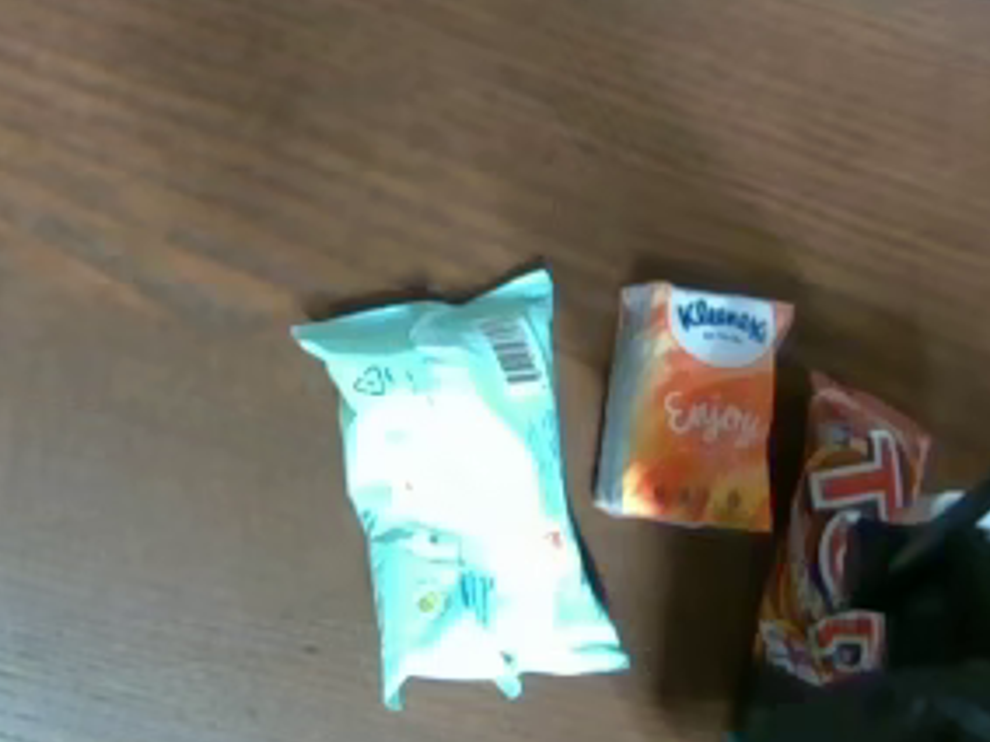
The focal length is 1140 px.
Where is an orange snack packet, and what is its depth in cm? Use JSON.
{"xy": [683, 474], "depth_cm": 34.8}
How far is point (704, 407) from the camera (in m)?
0.35
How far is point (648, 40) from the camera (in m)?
0.39
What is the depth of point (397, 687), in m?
0.34
